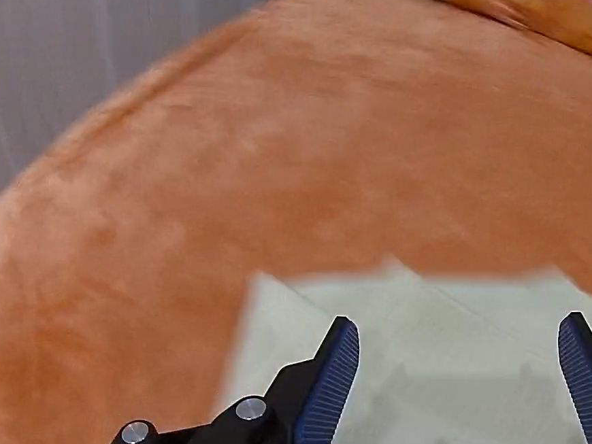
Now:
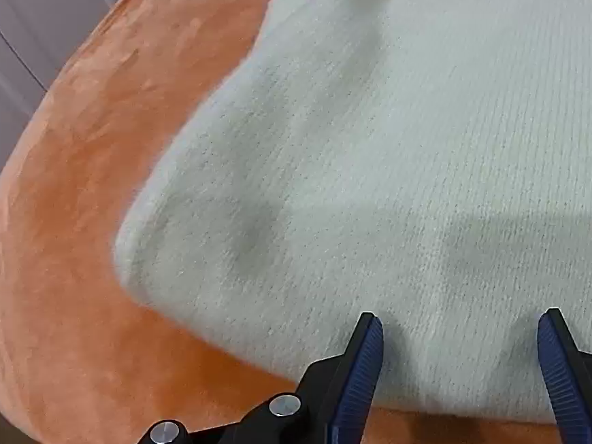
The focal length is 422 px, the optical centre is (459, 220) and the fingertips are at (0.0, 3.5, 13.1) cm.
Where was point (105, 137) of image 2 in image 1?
[72, 334]
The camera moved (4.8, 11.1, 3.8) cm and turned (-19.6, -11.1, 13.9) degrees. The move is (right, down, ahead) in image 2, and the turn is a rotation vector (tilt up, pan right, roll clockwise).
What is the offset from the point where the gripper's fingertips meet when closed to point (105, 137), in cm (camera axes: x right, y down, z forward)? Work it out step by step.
In image 1: (72, 334)
Lens distortion: too large to triangulate
Depth ≈ 20.5 cm
Right of the camera ≈ -23.8 cm
Down from the camera ≈ -5.6 cm
Offset = (right, down, depth) − fingertips = (-23.8, -5.6, 20.5) − (0.0, 3.5, 13.1) = (-23.8, -9.1, 7.4) cm
Between the fingers? no
